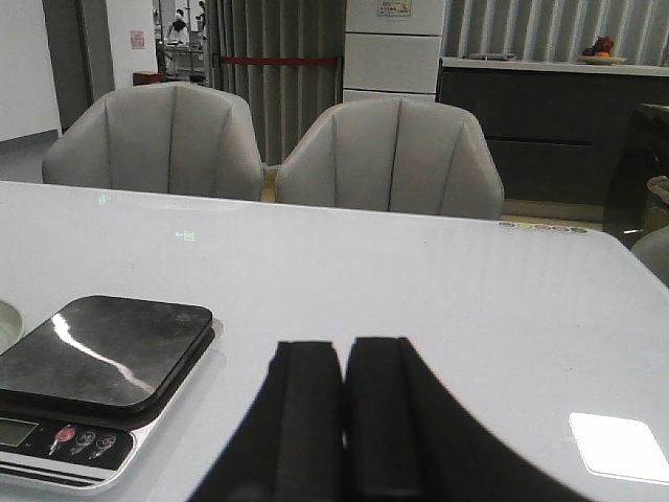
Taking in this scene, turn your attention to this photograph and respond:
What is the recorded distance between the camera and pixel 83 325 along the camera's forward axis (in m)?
0.441

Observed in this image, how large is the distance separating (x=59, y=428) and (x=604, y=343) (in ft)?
1.614

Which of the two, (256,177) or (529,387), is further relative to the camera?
(256,177)

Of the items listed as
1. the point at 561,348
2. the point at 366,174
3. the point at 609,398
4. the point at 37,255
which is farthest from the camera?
the point at 366,174

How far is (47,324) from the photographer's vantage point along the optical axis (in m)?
0.440

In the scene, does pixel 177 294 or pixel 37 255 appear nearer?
pixel 177 294

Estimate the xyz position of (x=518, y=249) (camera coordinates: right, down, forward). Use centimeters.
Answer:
(27.5, 1.6, 75.8)

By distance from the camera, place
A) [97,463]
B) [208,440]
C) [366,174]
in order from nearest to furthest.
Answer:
[97,463] < [208,440] < [366,174]

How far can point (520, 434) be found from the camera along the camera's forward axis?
15.61 inches

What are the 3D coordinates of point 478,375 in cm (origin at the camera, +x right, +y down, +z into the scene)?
(13.1, 12.3, 46.3)

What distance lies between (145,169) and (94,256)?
61.5cm

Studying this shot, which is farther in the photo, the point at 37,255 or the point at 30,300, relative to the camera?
the point at 37,255

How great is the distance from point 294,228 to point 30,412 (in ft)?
1.602

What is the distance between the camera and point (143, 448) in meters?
0.339

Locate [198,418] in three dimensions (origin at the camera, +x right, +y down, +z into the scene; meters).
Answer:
(-0.101, 0.137, 0.394)

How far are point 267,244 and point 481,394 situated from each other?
1.282 feet

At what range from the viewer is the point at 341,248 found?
732mm

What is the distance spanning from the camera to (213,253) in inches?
27.46

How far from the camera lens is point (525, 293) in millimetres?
623

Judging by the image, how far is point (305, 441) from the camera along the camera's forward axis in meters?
0.086

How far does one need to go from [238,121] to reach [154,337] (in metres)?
0.832

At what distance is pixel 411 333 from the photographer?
0.527 metres

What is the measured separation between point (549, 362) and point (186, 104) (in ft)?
3.331
